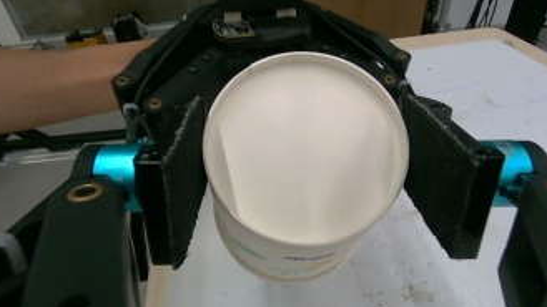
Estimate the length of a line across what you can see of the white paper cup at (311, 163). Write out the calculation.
Physical span: about 5.0 cm
Endpoints: (210, 183), (406, 145)
Apparent span = sqrt((406 - 210)^2 + (183 - 145)^2) = 200 px
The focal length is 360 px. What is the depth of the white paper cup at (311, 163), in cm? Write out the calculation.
Distance from the camera = focal length * physical span / apparent span = 360 * 5.0 / 200 = 9.0 cm
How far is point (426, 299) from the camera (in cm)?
24.6
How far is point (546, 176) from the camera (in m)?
0.072
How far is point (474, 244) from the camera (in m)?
0.080
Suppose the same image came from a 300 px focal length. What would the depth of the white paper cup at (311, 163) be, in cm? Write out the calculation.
Distance from the camera = focal length * physical span / apparent span = 300 * 5.0 / 200 = 7.5 cm
